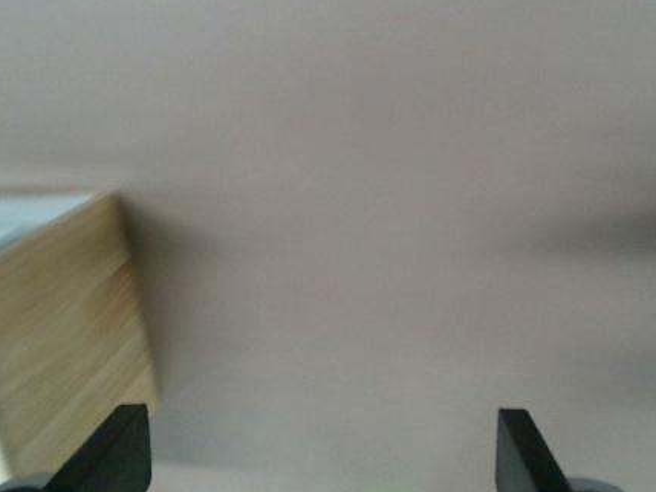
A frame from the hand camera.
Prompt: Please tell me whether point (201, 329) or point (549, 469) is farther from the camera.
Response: Point (201, 329)

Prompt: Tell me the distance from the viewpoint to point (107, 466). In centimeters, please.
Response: Approximately 13.3 cm

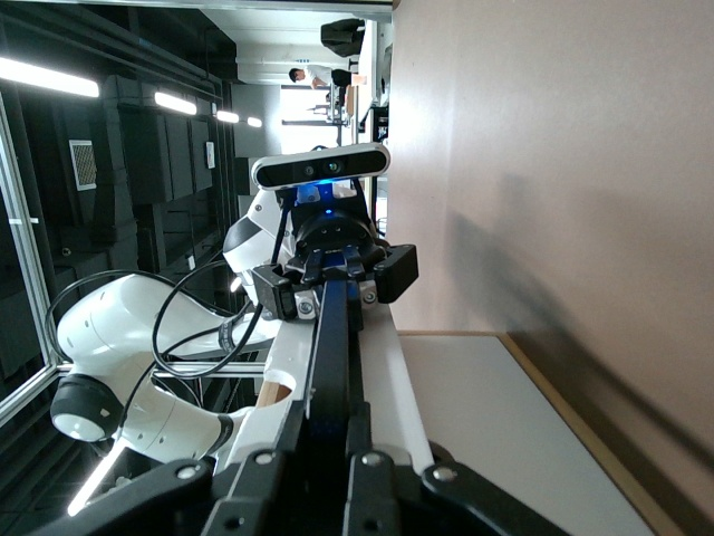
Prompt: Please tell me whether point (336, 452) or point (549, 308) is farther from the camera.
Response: Point (549, 308)

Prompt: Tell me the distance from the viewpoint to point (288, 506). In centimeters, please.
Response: Approximately 12.0 cm

